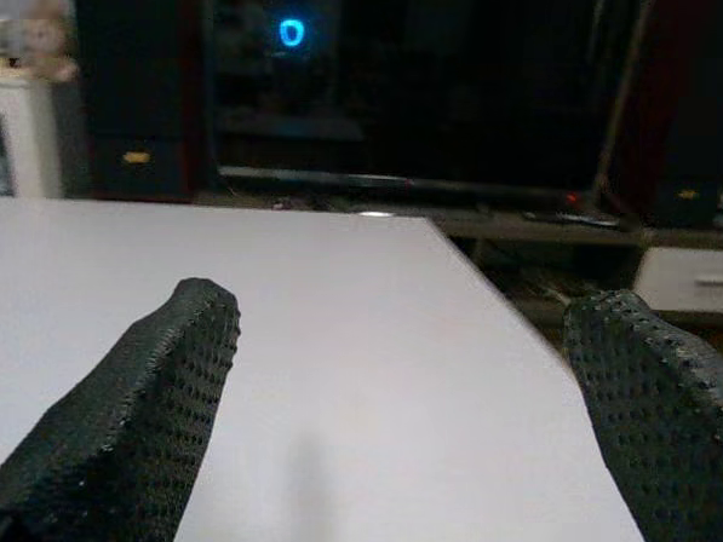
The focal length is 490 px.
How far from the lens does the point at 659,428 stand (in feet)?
0.24

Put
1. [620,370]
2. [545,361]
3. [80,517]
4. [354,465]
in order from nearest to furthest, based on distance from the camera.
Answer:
1. [80,517]
2. [620,370]
3. [354,465]
4. [545,361]

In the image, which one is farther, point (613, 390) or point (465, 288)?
point (465, 288)

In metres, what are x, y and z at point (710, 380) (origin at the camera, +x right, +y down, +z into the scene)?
(0.048, 0.015, 0.066)

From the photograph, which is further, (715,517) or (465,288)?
(465,288)

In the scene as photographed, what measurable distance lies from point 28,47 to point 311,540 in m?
1.47

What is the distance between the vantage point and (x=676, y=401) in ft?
0.23

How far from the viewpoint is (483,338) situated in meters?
0.46

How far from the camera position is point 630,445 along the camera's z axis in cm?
8.0

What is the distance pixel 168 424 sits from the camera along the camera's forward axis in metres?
0.07

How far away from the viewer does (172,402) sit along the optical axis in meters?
0.07

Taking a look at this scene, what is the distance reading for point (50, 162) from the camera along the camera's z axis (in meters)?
1.13

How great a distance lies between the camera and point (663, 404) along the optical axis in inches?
2.82

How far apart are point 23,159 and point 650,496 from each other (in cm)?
131.5

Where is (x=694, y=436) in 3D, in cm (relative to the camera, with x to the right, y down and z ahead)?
(4.5, 2.2, 6.5)

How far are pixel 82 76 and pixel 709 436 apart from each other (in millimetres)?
1278

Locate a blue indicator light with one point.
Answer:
(291, 30)
